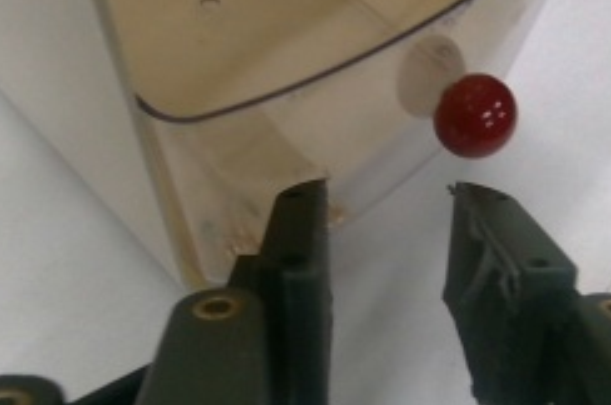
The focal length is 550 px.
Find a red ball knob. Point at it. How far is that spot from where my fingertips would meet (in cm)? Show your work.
Where the fingertips would meet: at (377, 256), depth ≈ 10.8 cm
Red ball knob: at (477, 111), depth ≈ 10.7 cm
Forward = object depth − fingertip depth = 10.7 − 10.8 = -0.1 cm
Right of the fingertips ≈ 2.0 cm
Down from the fingertips ≈ -2.9 cm
Straight-line distance = √(forward² + right² + down²) = √((-0.1)² + 2.0² + (-2.9)²) = 3.5 cm
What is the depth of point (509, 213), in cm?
9.9
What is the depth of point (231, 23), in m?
0.162
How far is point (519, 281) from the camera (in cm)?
8.0
